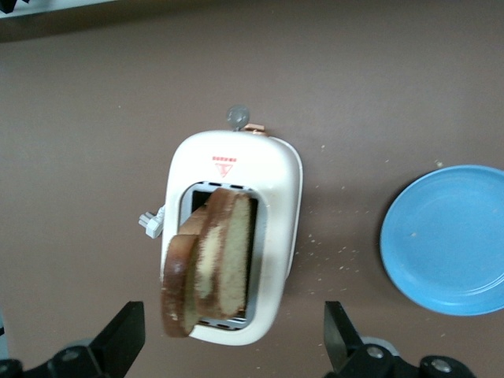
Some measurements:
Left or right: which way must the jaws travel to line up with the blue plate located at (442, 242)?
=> right
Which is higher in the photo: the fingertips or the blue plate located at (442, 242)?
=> the blue plate located at (442, 242)
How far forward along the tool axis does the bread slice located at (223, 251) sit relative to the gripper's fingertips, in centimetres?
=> 5.6 centimetres
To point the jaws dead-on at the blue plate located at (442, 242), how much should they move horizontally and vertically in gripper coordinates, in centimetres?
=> right: 26.4 centimetres / down: 2.7 centimetres
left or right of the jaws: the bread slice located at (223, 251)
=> left
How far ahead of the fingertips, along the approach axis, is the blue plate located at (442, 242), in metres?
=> 0.245 metres
